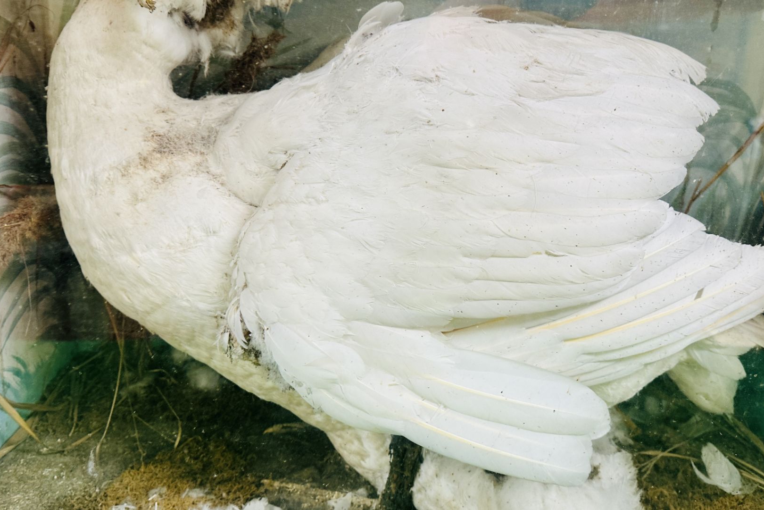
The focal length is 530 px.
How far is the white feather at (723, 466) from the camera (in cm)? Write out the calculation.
Edges: (702, 447), (748, 493)
Actual size ≈ 12.5 cm
Size in the image = sqrt((748 - 702)^2 + (493 - 447)^2) = 65 px
Depth = focal length * actual size / size in the image = 530 * 12.5 / 65 = 101.9 cm
